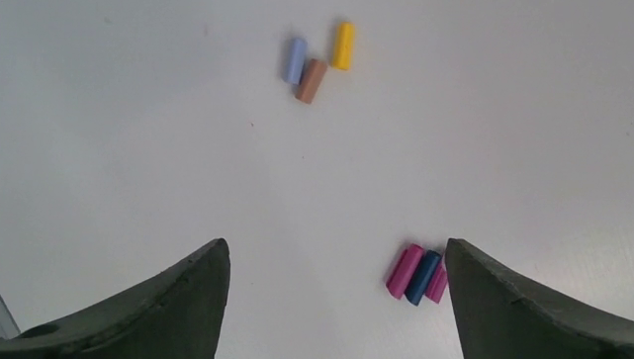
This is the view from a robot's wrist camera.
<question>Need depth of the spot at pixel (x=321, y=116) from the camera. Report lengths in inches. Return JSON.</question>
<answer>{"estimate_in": 12.2}</answer>
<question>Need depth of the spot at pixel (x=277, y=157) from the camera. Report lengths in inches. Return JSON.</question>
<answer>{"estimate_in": 12.5}</answer>
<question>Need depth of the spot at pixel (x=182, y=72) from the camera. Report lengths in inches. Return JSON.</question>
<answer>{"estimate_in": 12.5}</answer>
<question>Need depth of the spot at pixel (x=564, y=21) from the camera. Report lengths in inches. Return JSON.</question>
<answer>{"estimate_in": 11.4}</answer>
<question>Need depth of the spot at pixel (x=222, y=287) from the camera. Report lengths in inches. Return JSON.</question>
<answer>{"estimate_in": 5.4}</answer>
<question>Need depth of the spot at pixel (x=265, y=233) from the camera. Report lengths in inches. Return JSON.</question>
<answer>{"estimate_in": 12.7}</answer>
